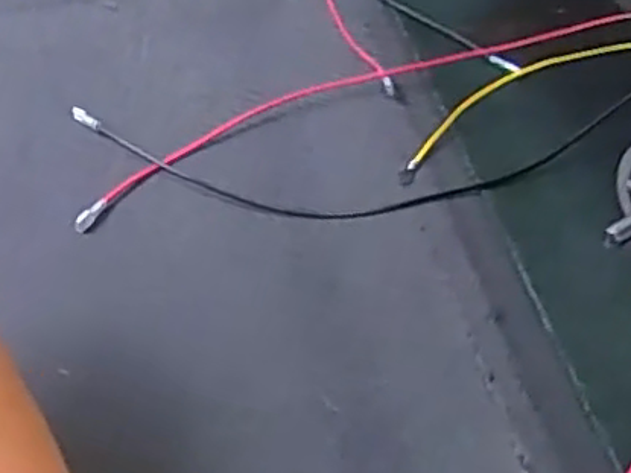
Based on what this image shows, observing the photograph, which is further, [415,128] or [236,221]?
[415,128]

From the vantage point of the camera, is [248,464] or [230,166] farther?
[230,166]

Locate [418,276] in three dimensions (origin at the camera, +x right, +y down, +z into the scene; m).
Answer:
(0.056, 0.022, 0.518)

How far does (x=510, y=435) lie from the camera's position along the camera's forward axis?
44.9cm

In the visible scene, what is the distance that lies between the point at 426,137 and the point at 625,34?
136mm

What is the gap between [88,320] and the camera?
483 millimetres

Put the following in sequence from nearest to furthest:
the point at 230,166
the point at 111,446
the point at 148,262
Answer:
the point at 111,446
the point at 148,262
the point at 230,166

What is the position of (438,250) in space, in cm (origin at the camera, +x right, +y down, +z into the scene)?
(6.9, 0.8, 53.9)

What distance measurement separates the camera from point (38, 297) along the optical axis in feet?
1.611

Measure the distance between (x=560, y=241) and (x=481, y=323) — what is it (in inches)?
3.19

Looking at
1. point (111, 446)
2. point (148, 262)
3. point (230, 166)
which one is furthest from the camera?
point (230, 166)

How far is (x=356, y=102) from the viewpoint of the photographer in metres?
0.623

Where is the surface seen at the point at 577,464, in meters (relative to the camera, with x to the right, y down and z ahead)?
(0.119, 0.104, 0.437)

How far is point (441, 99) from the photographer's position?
0.618m

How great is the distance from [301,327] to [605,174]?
21.6cm

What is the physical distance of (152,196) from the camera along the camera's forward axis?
21.69 inches

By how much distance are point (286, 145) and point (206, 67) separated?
98 mm

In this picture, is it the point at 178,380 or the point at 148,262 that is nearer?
the point at 178,380

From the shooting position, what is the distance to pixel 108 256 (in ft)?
1.699

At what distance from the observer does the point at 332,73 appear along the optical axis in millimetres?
638

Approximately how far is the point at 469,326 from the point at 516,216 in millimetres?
93

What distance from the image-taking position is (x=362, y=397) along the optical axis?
45.9 cm

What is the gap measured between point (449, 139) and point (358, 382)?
198 millimetres
